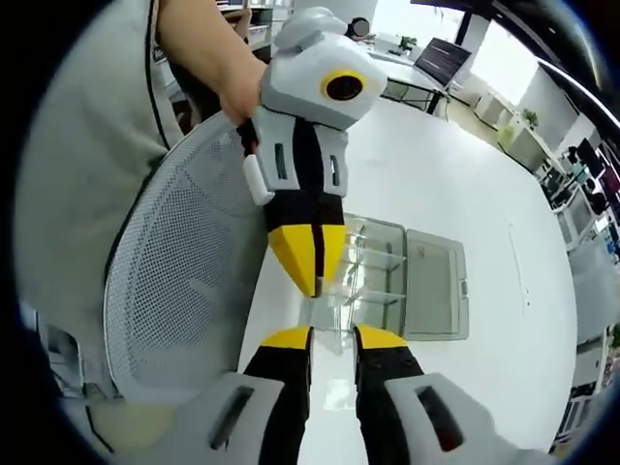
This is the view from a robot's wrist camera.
Measured from the camera, the surface at (472, 130) is 242 cm away.
The picture puts the surface at (198, 344) at a depth of 20 cm.
Going straight from the surface at (419, 80) to the surface at (198, 344) covers 104 cm.
The distance separating the surface at (478, 120) and the surface at (297, 89) is roughly 477 cm.
In this image, the depth of the surface at (419, 80) is roughly 60 cm.
